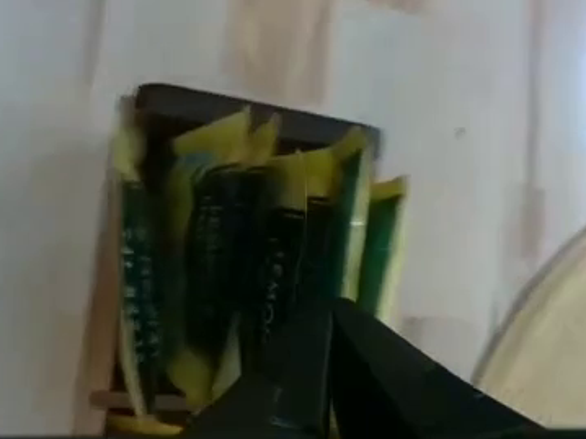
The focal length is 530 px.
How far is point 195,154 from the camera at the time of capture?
145 millimetres

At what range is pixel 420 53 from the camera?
0.755ft

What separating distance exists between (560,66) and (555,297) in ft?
0.354

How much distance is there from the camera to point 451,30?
0.773ft

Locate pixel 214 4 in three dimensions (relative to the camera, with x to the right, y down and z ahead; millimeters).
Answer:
(-30, -83, 206)

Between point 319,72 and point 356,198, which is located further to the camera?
point 319,72

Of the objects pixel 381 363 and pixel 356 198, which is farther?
pixel 356 198

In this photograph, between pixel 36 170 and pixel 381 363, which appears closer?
pixel 381 363

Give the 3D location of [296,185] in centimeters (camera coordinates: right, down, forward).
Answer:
(0.1, -0.9, 13.5)

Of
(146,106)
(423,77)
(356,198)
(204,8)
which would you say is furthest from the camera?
(423,77)

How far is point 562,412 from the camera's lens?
23.4 centimetres

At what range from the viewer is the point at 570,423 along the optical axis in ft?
0.770

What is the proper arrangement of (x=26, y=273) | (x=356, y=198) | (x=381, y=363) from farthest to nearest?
(x=26, y=273)
(x=356, y=198)
(x=381, y=363)

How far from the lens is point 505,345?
229 mm

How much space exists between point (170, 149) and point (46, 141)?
0.211ft

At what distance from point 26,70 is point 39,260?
66 millimetres

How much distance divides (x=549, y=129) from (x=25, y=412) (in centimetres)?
24.4

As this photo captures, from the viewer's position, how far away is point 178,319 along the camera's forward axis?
136mm

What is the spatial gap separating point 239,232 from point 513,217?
0.149m

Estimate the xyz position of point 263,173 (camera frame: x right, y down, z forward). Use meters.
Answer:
(-0.008, -0.012, 0.139)

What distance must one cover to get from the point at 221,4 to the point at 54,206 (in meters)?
0.099

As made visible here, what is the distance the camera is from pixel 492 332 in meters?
0.228

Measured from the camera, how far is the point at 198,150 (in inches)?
5.70
